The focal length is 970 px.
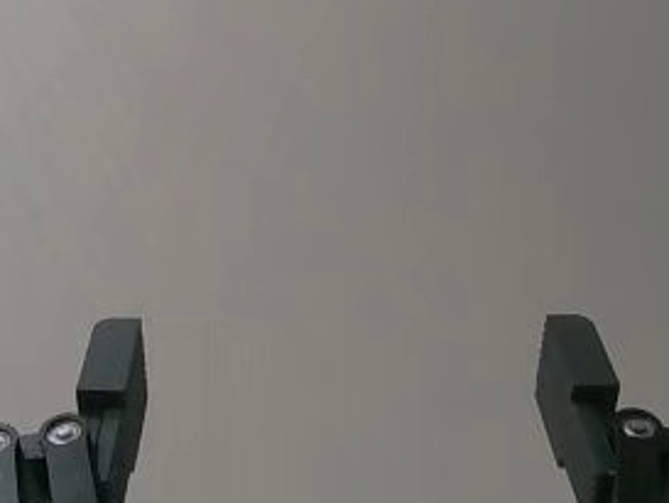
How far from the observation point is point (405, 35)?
37.2cm

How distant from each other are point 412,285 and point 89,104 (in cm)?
14.0

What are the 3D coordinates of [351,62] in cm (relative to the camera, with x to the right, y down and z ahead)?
(0.7, -7.3, 36.7)

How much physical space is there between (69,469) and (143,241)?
0.657ft

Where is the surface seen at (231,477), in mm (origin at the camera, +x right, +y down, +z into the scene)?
(-38, 82, 362)

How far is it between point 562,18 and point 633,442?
26.7 cm

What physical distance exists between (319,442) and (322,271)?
0.064 meters

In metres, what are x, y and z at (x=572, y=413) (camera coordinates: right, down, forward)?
(0.040, 0.027, 0.167)

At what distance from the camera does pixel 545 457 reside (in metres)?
0.396

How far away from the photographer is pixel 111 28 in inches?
13.43

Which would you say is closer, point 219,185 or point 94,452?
point 94,452

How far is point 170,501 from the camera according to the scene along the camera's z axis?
35.7 cm

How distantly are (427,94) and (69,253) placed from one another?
14.8 centimetres

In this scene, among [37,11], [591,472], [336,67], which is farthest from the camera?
[336,67]

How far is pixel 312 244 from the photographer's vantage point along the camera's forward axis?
366 millimetres

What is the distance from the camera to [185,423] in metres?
0.357

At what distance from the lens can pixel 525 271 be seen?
1.279 feet

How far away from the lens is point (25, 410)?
0.341 metres

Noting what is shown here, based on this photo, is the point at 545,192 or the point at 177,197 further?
the point at 545,192

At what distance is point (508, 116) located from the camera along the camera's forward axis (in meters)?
0.385

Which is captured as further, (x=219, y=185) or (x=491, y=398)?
(x=491, y=398)

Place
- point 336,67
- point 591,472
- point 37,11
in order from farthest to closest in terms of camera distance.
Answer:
point 336,67
point 37,11
point 591,472

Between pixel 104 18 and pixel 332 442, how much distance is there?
0.585 feet
